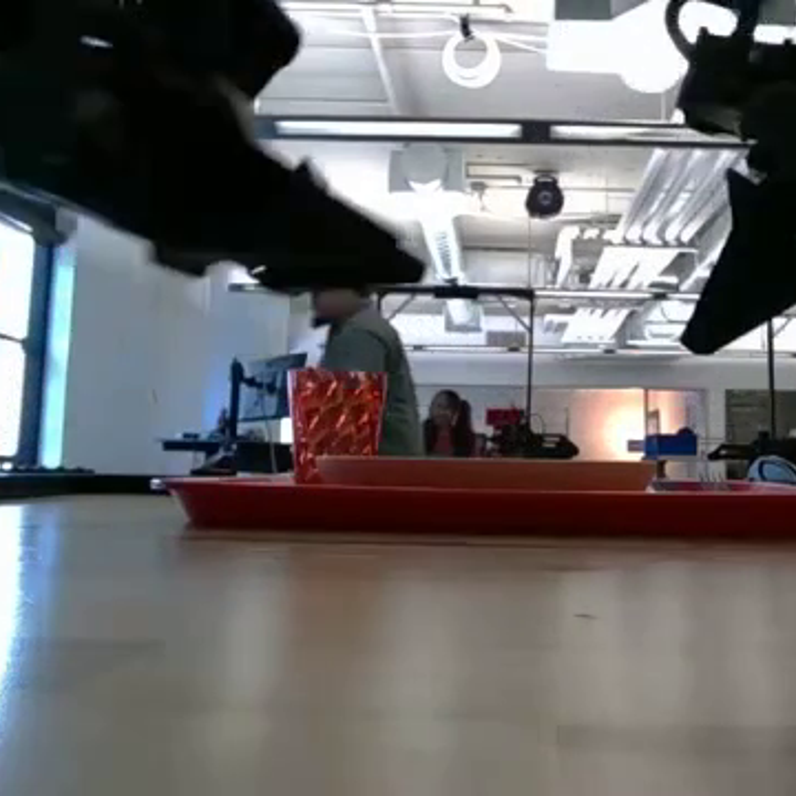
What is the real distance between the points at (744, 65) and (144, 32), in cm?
22.4
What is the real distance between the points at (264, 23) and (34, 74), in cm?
11.3
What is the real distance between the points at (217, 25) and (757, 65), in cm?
21.1
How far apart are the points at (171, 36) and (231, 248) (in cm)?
8.5
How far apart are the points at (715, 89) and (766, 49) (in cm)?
3.0
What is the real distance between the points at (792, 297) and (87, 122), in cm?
29.9
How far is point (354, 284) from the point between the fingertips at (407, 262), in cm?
3.5
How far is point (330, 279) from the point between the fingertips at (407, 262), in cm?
4.5
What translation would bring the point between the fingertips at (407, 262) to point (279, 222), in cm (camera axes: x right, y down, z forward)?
-4.0, -0.8, -2.8
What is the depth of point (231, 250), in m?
0.24
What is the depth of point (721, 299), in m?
0.32
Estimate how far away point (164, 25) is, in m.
0.26
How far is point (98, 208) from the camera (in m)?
0.27
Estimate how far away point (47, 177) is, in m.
0.19
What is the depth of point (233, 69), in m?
0.28
